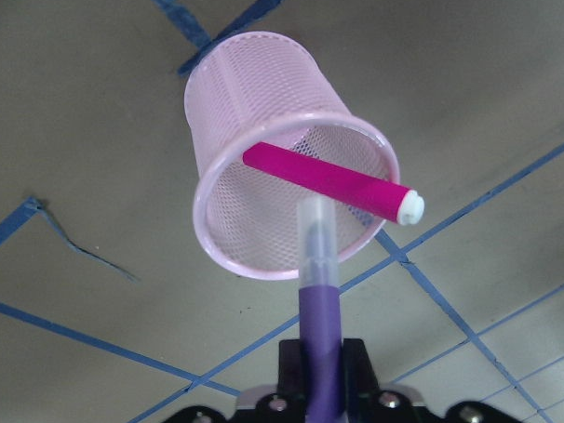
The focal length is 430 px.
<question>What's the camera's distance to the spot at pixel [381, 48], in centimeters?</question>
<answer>25.0 centimeters</answer>
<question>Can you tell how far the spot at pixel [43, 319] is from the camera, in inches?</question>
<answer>13.0 inches</answer>
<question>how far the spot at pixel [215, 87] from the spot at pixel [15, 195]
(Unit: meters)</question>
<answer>0.147 meters</answer>
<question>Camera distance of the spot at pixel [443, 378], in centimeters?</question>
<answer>60.9 centimeters</answer>
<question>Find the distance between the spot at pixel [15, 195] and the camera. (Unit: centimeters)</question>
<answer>25.6 centimeters</answer>
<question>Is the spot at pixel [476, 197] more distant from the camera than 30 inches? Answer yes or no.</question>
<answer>no</answer>
